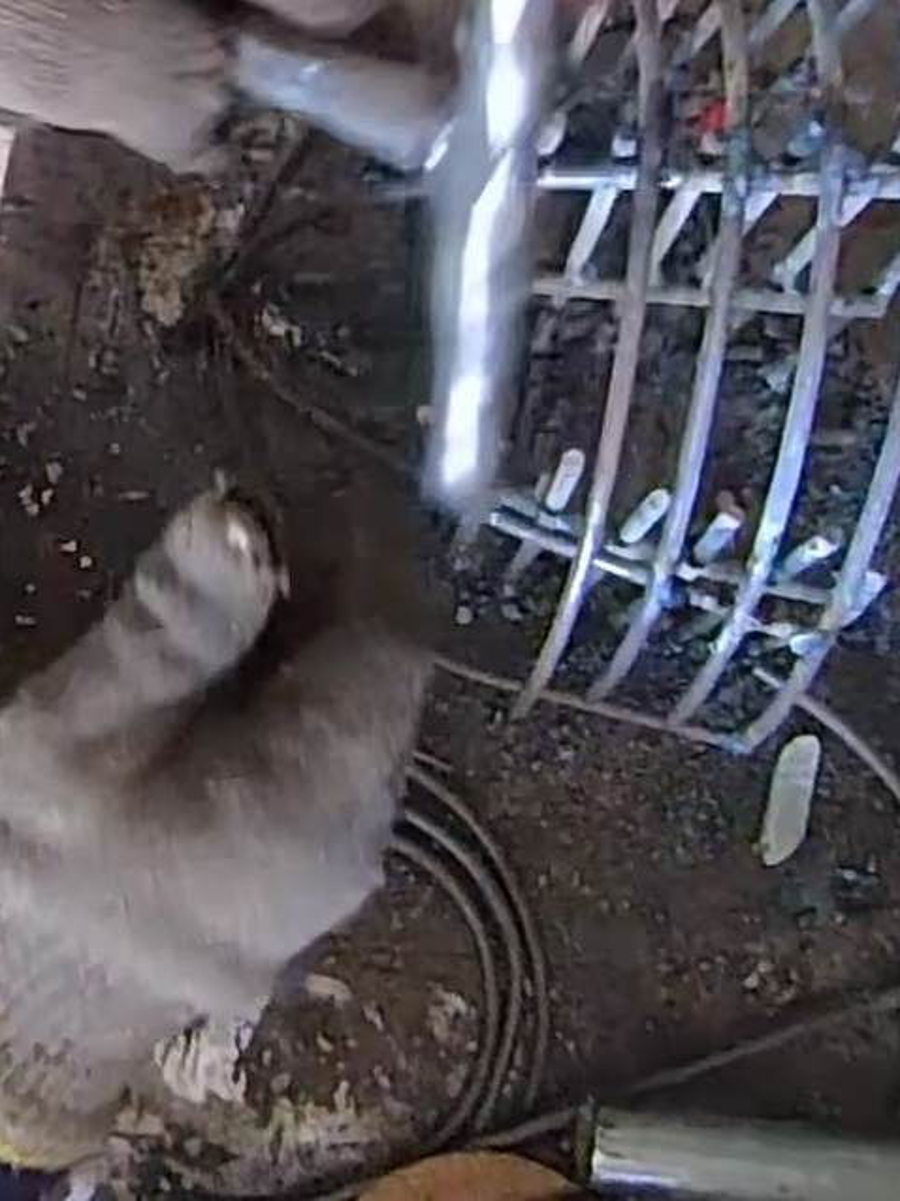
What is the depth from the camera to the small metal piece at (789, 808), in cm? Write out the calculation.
Edge pixels: (801, 734), (775, 866)
Physical size across the view ≈ 4.1 cm
Size in the image = sqrt((801 - 775)^2 + (866 - 734)^2) = 135 px
Focal length ≈ 1180 px
Distance = focal length * physical size / size in the image = 1180 * 4.1 / 135 = 35.8 cm
